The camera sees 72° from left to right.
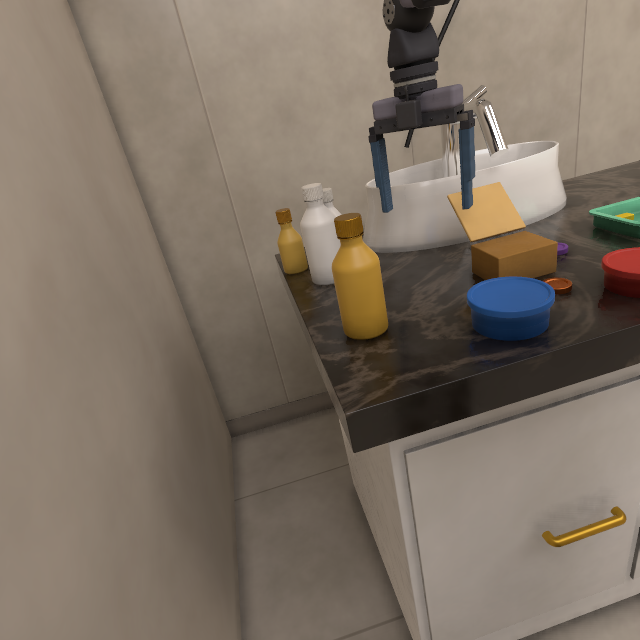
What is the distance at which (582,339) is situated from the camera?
519 millimetres

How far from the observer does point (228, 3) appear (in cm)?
114.0

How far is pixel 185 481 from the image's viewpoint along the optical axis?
94.0 centimetres

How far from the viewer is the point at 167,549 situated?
733 mm

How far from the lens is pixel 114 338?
758mm

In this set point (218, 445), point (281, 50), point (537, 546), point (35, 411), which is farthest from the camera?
point (218, 445)

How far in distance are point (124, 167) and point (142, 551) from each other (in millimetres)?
965

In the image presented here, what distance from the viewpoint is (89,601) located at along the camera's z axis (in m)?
0.47

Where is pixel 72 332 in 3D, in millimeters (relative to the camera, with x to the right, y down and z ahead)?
(-345, 17, 607)

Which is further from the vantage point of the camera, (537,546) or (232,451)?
(232,451)

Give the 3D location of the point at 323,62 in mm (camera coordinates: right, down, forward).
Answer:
(10, -734, 1243)

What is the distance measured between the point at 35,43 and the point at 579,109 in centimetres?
155.3

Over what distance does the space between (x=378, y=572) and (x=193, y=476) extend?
21.12 inches

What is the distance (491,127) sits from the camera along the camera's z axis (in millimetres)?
785

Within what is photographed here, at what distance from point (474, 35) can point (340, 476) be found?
4.656 feet

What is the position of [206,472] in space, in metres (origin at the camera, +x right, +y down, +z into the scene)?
(-0.299, 0.402, 1.148)

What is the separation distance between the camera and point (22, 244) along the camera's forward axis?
539mm

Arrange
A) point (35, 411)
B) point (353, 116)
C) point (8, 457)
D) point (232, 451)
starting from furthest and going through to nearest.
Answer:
1. point (232, 451)
2. point (353, 116)
3. point (35, 411)
4. point (8, 457)

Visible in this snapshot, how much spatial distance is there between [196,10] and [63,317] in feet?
3.17

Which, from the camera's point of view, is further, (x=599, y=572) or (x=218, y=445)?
(x=218, y=445)

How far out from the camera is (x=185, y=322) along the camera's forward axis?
142.5cm

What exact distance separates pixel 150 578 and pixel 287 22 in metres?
1.32
